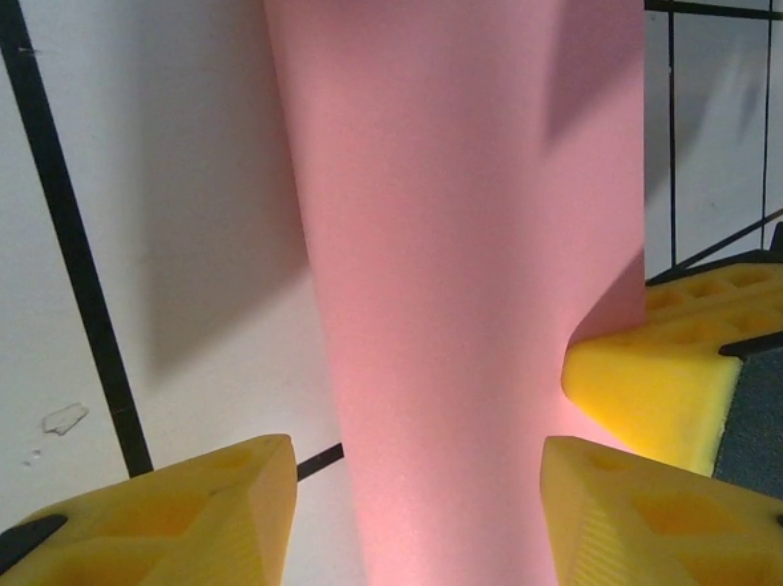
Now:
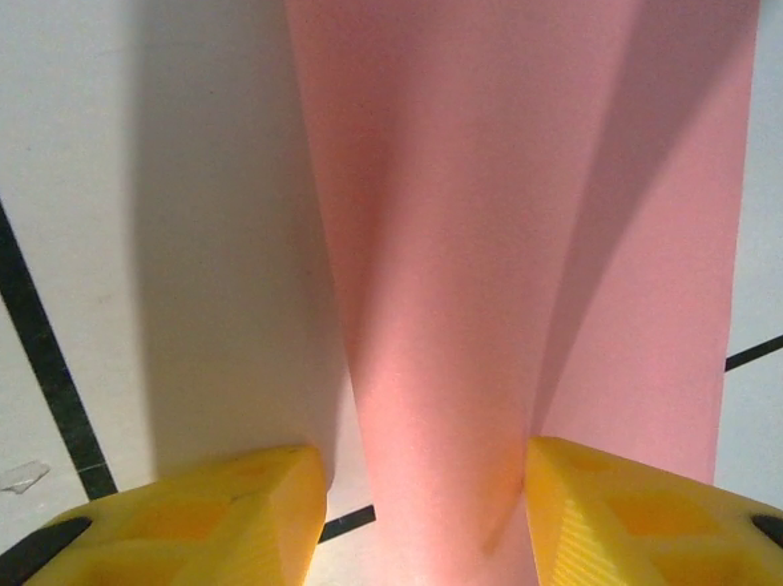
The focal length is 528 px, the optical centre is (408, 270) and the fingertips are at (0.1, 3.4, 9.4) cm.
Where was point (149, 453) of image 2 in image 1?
[171, 401]
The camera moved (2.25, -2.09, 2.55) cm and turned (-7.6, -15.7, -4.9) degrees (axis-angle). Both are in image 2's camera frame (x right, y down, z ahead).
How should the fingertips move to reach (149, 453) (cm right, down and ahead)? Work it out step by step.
Match in image 1: (171, 401)
Lens distortion: small
Corrected for the turn = (171, 401) rotated by (7.6, 15.7, 4.9) degrees = (326, 308)
Shift in x = 326 − 149 = 177 px
Pixels from centre = 326 − 408 = -82 px
Depth = (focal length × move right − pixels from centre × move ahead) / shift = (528 × 2.25 − (-82) × 2.55) / 177 = (1188 − (-209.1)) / 177 = 1397.1 / 177 = 7.9 cm
Right of the camera = (x − centre x) × depth / focal length = (149 − 408) × 7.9 / 528 = -3.9 cm
Down from the camera = (y − centre y) × depth / focal length = (453 − 270) × 7.9 / 528 = 2.7 cm
Offset = (right, down, depth) − fingertips = (-3.9, 2.7, 7.9) − (0.1, 3.4, 9.4) = (-4.0, -0.7, -1.5) cm
Is that point where the fingertips would close? maybe
